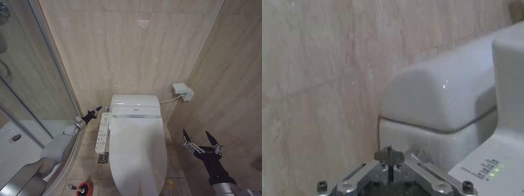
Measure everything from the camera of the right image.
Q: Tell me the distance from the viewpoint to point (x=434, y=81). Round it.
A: 26 centimetres
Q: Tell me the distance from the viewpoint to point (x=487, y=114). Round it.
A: 28 centimetres
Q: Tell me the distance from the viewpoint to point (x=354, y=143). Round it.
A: 36 centimetres
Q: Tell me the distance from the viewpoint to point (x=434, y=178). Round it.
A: 14 centimetres
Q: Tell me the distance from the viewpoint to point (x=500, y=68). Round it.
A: 22 centimetres
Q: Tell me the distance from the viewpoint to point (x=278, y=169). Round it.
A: 29 centimetres
